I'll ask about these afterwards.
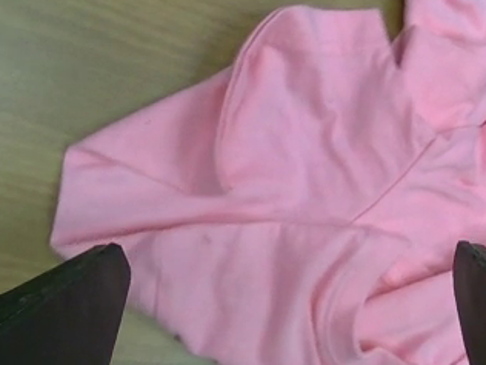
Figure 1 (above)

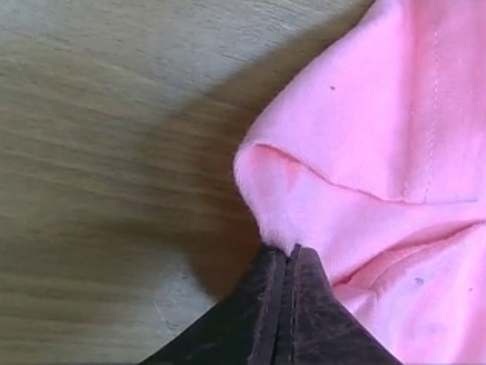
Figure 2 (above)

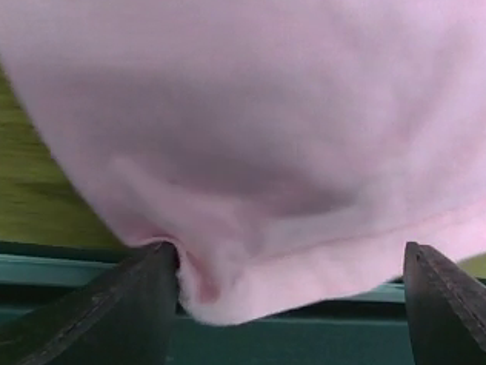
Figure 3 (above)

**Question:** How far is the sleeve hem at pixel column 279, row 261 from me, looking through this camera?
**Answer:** 6.7 in.

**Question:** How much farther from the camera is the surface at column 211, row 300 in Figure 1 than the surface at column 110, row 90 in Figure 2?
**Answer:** 5.3 in.

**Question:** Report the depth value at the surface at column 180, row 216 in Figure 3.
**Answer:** 6.0 in.

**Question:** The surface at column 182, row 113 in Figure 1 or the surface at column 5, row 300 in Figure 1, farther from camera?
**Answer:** The surface at column 182, row 113 in Figure 1.

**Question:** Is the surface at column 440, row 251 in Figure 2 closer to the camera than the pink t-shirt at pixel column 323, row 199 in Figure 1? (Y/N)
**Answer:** Y.

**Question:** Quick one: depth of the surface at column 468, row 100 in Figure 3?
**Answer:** 5.9 in.

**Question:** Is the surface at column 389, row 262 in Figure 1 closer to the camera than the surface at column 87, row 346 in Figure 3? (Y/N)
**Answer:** N.

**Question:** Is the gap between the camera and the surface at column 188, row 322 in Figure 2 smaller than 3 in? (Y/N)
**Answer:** N.

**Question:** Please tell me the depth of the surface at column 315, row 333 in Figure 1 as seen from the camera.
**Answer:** 11.6 in.

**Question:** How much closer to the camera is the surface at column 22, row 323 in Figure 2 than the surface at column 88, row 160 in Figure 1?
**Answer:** 4.3 in.

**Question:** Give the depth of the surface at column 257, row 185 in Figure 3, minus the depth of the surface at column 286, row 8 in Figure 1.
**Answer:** -5.2 in.

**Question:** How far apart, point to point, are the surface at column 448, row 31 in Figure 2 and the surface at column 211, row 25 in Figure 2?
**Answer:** 2.7 in.

